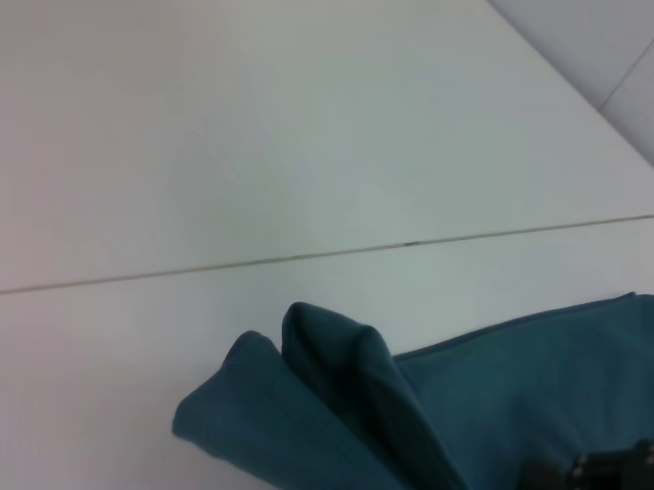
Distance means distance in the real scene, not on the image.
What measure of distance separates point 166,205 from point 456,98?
420 millimetres

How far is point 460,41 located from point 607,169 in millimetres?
262

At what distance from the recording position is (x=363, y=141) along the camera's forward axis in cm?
59.1

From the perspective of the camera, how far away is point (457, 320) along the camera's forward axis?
472 millimetres

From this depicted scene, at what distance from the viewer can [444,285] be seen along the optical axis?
0.494 m

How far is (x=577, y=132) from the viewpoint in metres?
0.795

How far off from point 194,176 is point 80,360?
179 millimetres

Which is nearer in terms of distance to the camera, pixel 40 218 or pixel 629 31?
pixel 40 218

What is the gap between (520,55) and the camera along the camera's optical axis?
35.53 inches

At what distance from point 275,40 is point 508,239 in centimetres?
31.7

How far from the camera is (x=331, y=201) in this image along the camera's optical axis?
1.679 feet

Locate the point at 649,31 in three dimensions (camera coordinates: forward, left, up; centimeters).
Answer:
(81.0, -42.4, 28.2)

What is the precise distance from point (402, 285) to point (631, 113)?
1.811 ft

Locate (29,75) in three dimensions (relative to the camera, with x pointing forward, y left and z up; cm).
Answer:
(47.9, 22.2, 13.3)

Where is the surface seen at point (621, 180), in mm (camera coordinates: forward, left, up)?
(747, -358, 82)

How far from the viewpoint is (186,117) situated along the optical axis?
1.691ft

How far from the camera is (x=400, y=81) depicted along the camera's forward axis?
0.706m

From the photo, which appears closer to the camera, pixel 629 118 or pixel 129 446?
pixel 129 446

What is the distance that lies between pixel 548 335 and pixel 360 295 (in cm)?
15.7

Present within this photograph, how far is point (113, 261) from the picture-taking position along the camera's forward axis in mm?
391

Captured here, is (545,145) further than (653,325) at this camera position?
Yes

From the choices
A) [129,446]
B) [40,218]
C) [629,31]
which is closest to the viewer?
[129,446]

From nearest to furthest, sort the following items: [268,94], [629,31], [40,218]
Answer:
[40,218]
[268,94]
[629,31]
